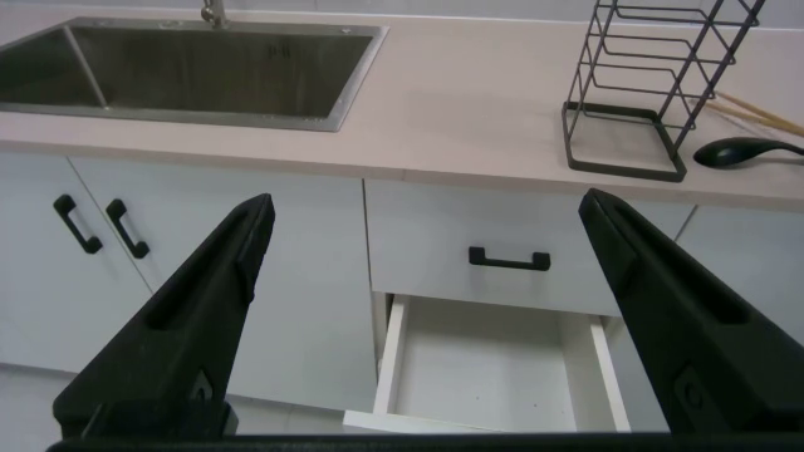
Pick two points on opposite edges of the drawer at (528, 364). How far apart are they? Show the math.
Physical size ≈ 31.7 cm
Edges: (382, 364), (611, 364)
Size in the image = 611 - 382 = 229 px
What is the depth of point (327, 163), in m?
0.44
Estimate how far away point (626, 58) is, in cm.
70.9
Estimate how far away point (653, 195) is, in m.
0.42
